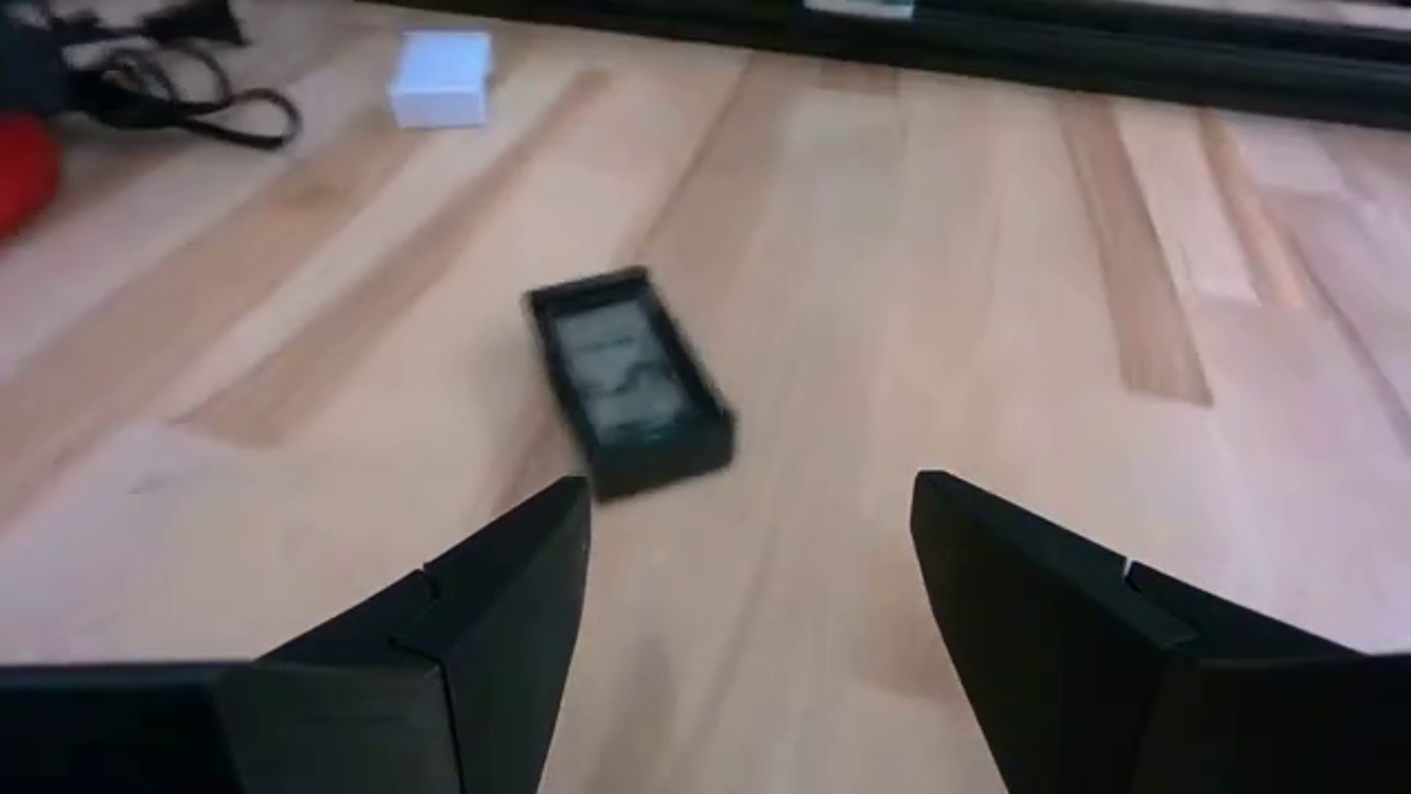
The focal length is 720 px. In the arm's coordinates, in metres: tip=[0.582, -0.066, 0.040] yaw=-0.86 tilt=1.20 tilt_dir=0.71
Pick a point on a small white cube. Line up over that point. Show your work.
Small white cube: at (442, 76)
Going straight down, the gripper lands at: (758, 654)
Offset right in the image ≈ -0.115 m
Offset up in the image ≈ 0.225 m
Image right, in the arm's axes = (cos(yaw), sin(yaw)) = (cos(-0.86), sin(-0.86)) = (0.652, -0.758)
Image up, in the arm's axes = (-sin(yaw), cos(yaw)) = (0.758, 0.652)
Move = offset right * image right + offset up * image up = -0.115 * (0.652, -0.758) + 0.225 * (0.758, 0.652) = (0.096, 0.234) m
New position = tip + move = (0.582, -0.066) + (0.096, 0.234) = (0.678, 0.168) m
Distance to move = sqrt(0.096^2 + 0.234^2) = 0.253 m
Lined up to begin with (within 0.02 m)? 0.253 >= 0.02, so no
